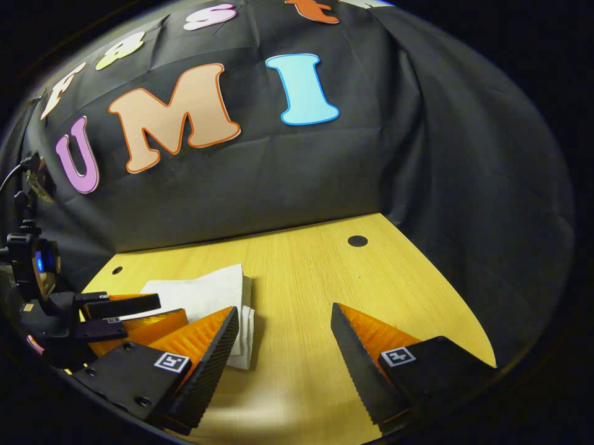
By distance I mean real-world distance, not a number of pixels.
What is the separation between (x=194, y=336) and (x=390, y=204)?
0.655 metres

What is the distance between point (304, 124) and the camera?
461 millimetres

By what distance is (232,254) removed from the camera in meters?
0.520

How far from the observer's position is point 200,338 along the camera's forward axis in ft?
0.300

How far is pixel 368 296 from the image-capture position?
330 mm

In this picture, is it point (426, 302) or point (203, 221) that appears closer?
point (426, 302)

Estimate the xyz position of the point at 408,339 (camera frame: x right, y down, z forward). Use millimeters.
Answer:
(70, 79, 86)

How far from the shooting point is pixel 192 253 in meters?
0.541

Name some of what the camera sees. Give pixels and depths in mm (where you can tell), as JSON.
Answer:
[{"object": "black cloth wall", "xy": [267, 173], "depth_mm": 506}, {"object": "folded trousers", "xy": [203, 294]}]

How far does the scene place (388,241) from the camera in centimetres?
47.5

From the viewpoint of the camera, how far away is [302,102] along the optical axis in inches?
17.16

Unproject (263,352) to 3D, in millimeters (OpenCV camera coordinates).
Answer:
(-47, 233, 246)

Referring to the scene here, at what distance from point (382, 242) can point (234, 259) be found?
15.35 inches

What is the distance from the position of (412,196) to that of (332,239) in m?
0.339

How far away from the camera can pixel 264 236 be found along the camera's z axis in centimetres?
58.8

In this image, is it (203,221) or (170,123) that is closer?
(170,123)

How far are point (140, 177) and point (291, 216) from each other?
0.470m

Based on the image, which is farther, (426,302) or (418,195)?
(418,195)
